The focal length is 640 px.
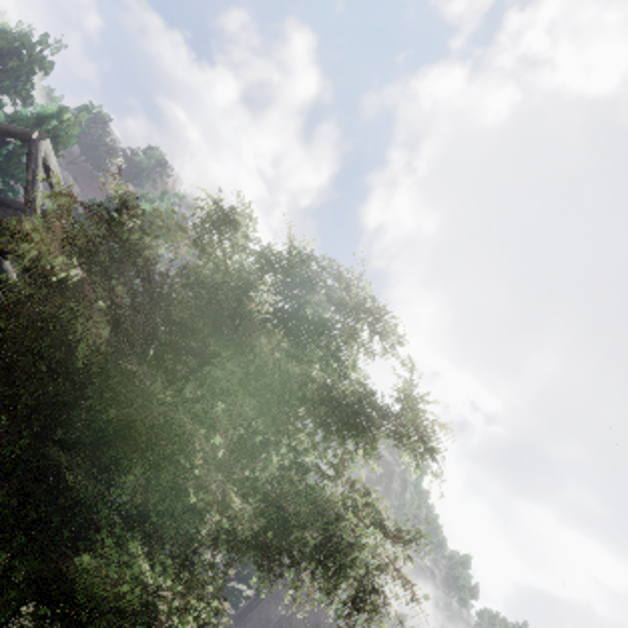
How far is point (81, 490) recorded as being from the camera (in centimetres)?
776

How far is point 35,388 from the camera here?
8053mm

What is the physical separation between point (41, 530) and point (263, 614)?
131 feet

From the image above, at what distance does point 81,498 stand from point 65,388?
1.28 m

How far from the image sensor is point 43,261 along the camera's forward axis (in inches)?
295

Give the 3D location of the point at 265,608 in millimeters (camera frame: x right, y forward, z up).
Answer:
(-2496, 44818, -17576)

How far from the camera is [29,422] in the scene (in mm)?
7376

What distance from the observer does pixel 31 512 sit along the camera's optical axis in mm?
7413

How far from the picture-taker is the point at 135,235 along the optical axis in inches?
396

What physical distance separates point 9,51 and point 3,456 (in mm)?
35248

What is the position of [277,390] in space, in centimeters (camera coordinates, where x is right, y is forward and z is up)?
(-47, 1011, -101)

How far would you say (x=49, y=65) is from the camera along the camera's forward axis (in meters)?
37.9

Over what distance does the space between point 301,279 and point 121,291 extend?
2.59 meters

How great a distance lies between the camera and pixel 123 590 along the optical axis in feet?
20.2

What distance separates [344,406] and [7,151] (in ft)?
88.3

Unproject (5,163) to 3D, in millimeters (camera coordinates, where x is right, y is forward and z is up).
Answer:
(-13534, 30091, 7062)

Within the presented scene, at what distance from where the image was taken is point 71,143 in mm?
30624
